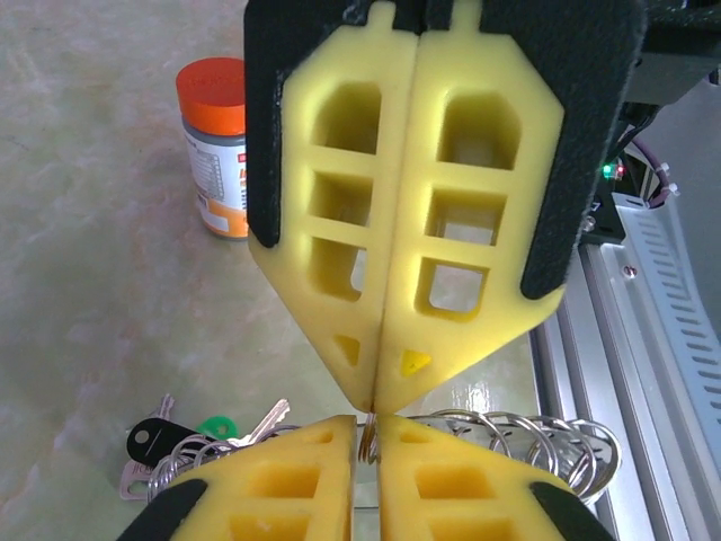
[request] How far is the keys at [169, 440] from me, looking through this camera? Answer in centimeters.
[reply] around 21.8 cm
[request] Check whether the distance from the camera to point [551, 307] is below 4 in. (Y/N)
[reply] Y
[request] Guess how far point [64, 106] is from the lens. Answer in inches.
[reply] around 15.1 in
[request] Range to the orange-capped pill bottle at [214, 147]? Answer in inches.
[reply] around 9.8 in
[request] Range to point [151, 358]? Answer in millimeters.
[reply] around 254 mm
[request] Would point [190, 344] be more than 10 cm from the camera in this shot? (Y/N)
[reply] Y
